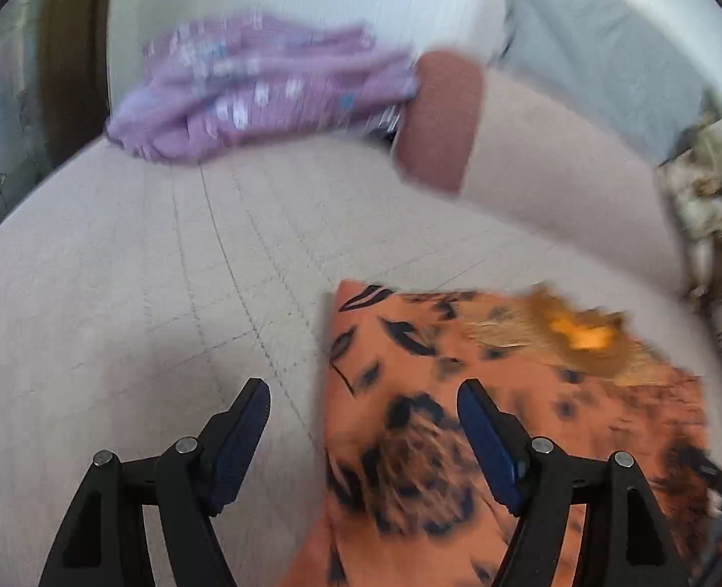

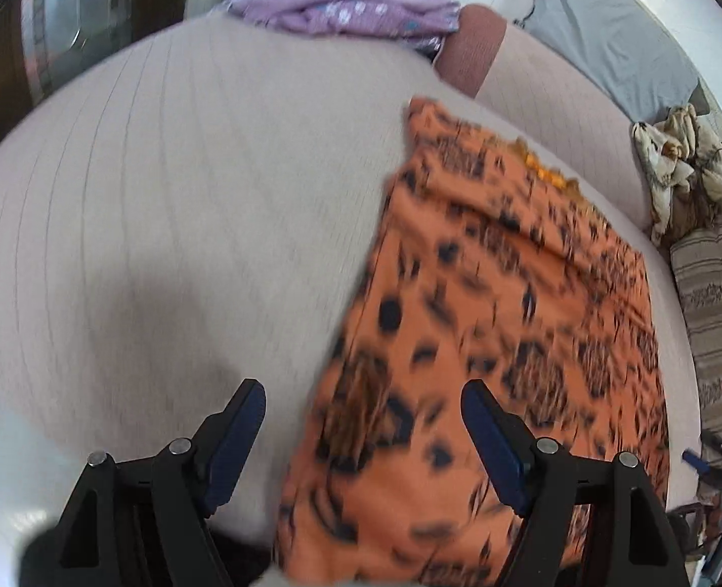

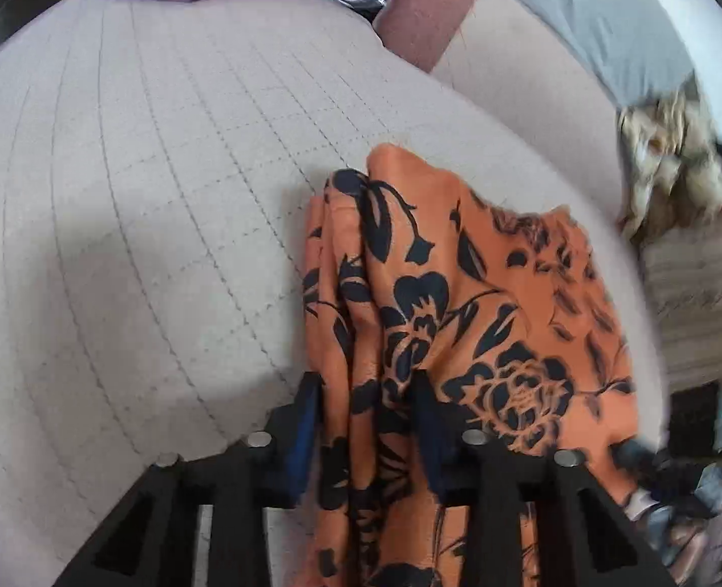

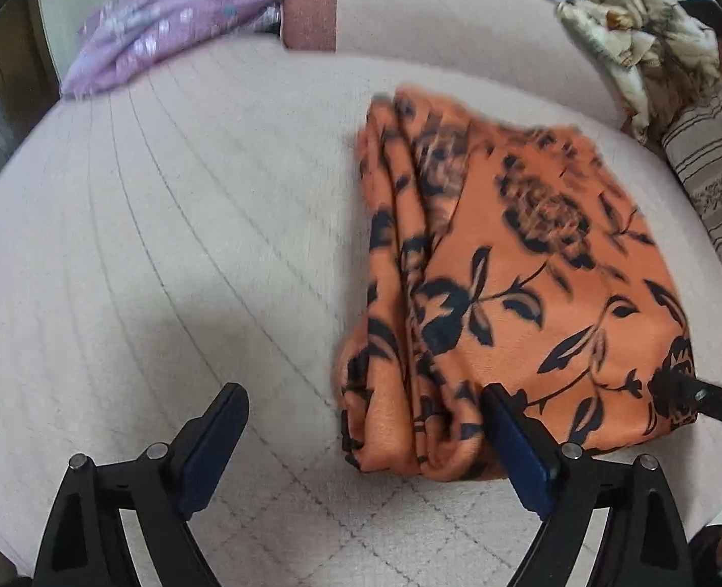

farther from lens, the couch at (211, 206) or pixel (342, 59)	pixel (342, 59)
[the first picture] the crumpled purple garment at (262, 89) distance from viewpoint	30 centimetres
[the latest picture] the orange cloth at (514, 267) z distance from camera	14 centimetres
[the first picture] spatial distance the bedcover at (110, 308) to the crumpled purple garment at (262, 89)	29 centimetres
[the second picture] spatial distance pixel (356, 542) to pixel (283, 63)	44 centimetres
